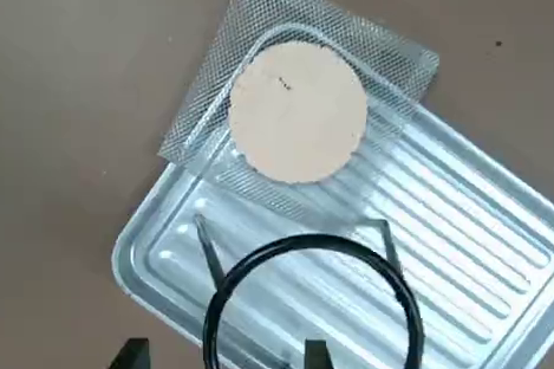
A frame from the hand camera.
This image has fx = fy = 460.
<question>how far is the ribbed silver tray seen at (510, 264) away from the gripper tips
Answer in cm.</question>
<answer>22.0 cm</answer>
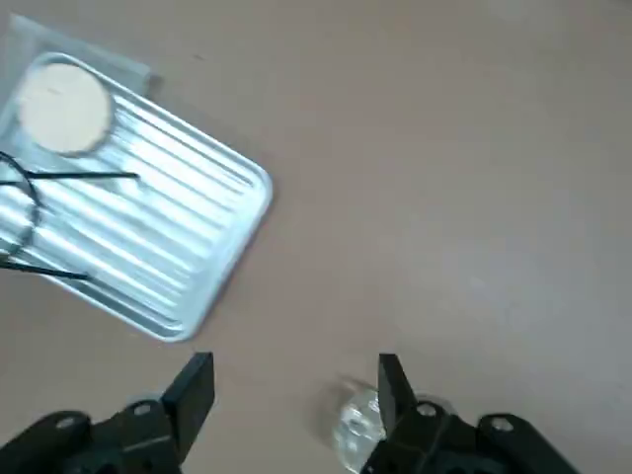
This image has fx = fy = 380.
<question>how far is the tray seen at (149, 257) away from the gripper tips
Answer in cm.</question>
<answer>28.0 cm</answer>
